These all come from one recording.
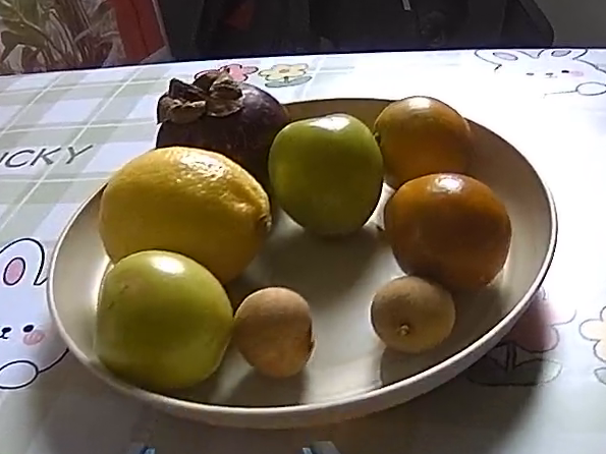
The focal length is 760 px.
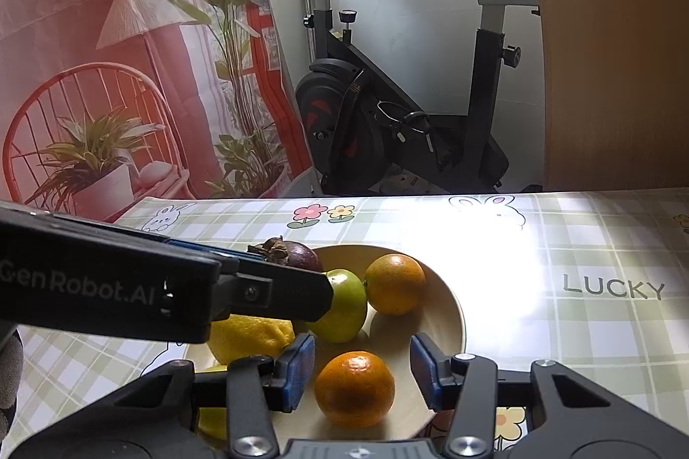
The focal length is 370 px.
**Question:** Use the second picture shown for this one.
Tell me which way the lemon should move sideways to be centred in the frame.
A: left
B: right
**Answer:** B

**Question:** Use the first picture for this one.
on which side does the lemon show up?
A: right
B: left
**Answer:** B

